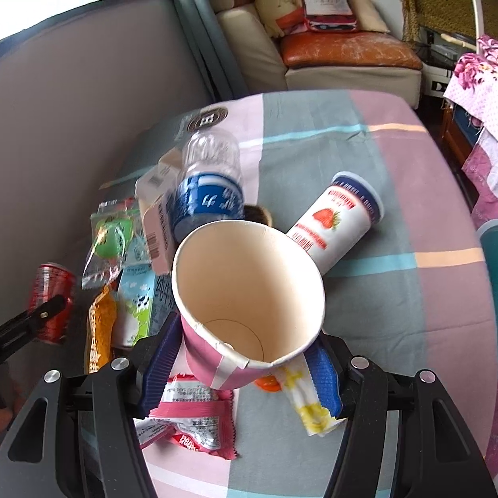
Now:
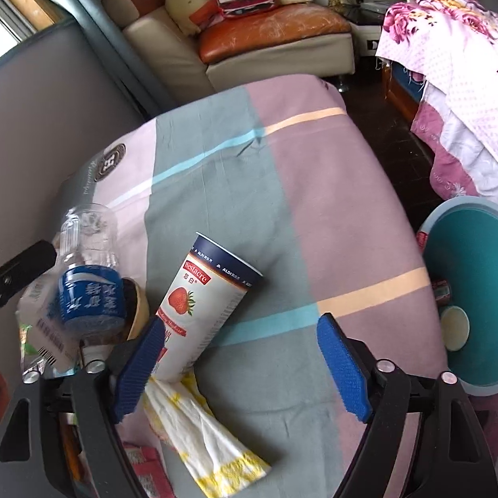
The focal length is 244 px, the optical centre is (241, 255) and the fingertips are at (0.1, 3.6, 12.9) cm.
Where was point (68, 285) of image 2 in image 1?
[196, 186]
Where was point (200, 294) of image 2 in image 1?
[345, 216]
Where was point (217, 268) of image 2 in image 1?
[361, 199]
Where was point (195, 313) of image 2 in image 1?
[338, 230]
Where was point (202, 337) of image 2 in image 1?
[334, 256]
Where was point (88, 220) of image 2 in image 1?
[217, 143]
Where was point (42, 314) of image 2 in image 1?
[162, 202]
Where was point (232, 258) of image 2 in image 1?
[371, 196]
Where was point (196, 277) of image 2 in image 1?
[342, 202]
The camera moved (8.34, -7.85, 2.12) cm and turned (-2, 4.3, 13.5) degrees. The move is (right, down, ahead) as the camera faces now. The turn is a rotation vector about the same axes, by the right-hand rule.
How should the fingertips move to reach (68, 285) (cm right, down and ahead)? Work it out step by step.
In image 1: (196, 186)
Lens distortion: too large to triangulate
Depth by eye ≈ 16.7 cm
Right of the camera ≈ -14.5 cm
Down from the camera ≈ 2.5 cm
Offset = (right, down, depth) − fingertips = (-14.5, 2.5, 16.7) − (0.1, 3.6, 12.9) = (-14.6, -1.1, 3.8) cm
Between the fingers? no
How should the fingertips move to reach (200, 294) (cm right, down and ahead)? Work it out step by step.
In image 1: (345, 216)
Lens distortion: too large to triangulate
Depth by eye ≈ 15.5 cm
Right of the camera = (x − centre x) × depth ÷ focal length = (200 − 241) × 15.5 ÷ 244 = -2.6 cm
Down from the camera = (y − centre y) × depth ÷ focal length = (294 − 255) × 15.5 ÷ 244 = 2.5 cm
Offset = (right, down, depth) − fingertips = (-2.6, 2.5, 15.5) − (0.1, 3.6, 12.9) = (-2.7, -1.1, 2.6) cm
Between the fingers? no
